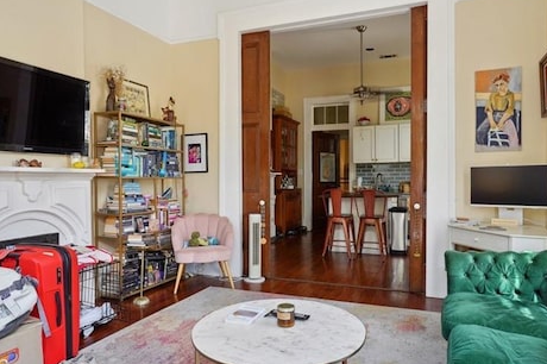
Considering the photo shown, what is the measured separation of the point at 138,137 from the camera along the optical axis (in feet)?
13.4

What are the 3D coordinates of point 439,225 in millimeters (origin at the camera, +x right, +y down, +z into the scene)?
(1622, 419, 3739)

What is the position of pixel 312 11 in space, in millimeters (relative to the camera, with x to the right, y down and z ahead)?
(432, -1895, 4177)

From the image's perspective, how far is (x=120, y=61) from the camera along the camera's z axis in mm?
4242

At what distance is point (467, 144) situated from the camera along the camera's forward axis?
3649 mm

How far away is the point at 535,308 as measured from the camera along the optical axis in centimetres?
221

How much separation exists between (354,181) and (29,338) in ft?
20.7

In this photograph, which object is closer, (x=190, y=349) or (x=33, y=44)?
(x=190, y=349)

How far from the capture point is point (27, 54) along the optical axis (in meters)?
3.14

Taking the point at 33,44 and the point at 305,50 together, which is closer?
the point at 33,44

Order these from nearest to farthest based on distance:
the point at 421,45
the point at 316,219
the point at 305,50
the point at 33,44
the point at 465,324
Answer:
the point at 465,324 → the point at 33,44 → the point at 421,45 → the point at 305,50 → the point at 316,219

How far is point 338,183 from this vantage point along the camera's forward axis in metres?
8.85

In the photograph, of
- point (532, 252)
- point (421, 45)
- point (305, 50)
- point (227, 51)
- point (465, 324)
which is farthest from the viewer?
point (305, 50)

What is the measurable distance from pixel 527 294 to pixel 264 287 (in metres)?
2.46

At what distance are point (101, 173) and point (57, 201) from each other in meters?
0.43

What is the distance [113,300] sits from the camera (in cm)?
378

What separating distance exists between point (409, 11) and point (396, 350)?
322 centimetres

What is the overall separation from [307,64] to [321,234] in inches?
133

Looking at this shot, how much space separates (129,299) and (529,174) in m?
3.77

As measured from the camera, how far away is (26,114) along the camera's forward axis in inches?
123

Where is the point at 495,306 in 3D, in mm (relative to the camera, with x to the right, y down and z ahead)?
(1283, 714, 2227)

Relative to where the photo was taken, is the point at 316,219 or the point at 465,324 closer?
the point at 465,324

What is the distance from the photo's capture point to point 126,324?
3164mm
